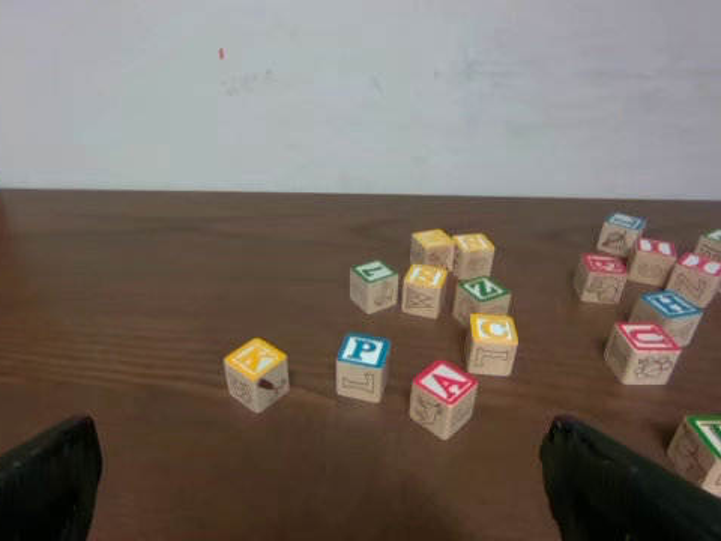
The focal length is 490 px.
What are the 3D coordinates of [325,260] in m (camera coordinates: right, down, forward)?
(-0.036, -0.009, 0.475)

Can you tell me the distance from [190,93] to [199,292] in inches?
10.79

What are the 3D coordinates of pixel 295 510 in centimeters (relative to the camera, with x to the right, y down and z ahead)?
(-3.5, 12.7, 25.5)

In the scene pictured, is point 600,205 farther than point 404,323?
Yes

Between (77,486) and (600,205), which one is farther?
(600,205)

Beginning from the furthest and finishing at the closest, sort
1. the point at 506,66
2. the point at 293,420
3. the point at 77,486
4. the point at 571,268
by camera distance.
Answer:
1. the point at 506,66
2. the point at 571,268
3. the point at 293,420
4. the point at 77,486

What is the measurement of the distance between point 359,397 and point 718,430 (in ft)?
0.641

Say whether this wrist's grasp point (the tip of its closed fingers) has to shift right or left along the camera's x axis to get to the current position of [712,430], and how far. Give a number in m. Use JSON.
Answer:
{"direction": "right", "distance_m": 0.195}

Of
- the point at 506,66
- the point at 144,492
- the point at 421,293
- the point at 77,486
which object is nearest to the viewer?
the point at 77,486

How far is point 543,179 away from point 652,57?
0.159 metres

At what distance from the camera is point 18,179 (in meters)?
0.630

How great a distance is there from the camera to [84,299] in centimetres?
41.2

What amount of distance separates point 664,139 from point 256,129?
1.532 ft

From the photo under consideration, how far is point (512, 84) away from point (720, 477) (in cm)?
42.0

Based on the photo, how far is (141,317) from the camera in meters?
0.393

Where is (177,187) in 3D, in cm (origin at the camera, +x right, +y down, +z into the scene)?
(-24.2, -11.0, 62.6)

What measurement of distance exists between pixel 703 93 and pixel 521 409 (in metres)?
0.443

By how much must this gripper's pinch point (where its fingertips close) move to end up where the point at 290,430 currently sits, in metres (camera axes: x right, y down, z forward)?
(-0.034, 0.065, 0.205)

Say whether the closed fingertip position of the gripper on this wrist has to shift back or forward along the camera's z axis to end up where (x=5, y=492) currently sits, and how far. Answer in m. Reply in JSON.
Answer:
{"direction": "back", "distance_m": 0.031}

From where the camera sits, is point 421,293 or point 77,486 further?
point 421,293

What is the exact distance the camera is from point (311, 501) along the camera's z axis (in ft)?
0.852

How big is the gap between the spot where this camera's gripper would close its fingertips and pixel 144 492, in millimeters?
216

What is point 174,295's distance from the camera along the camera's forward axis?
1.384ft

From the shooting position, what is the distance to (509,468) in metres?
0.283

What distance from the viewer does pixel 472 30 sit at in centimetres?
52.2

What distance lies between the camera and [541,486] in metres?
0.274

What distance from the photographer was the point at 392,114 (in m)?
0.569
